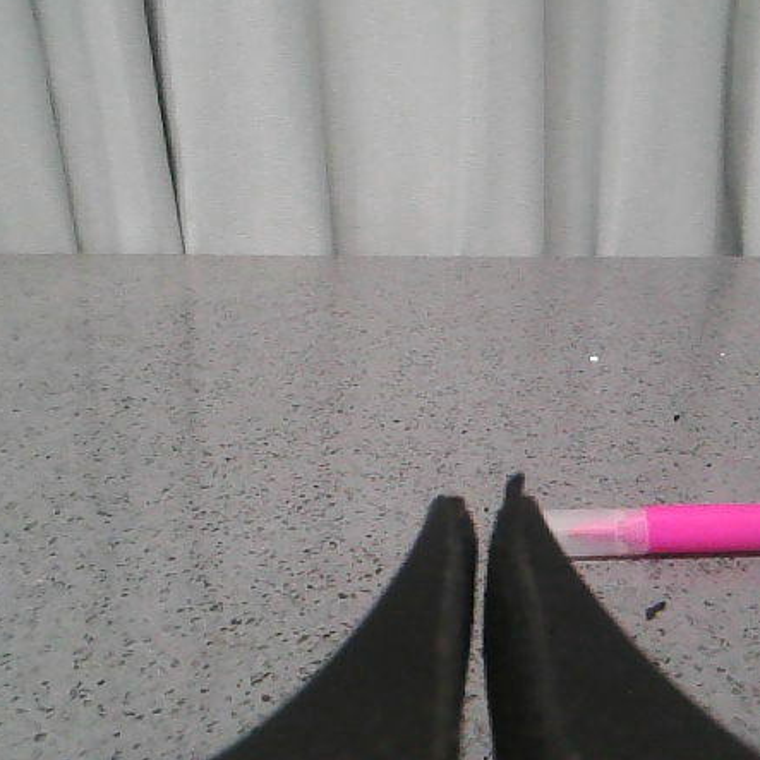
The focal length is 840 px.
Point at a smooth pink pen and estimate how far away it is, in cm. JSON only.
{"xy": [741, 527], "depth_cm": 28.2}
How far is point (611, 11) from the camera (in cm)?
58.9
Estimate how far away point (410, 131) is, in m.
0.619
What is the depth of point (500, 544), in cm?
9.6
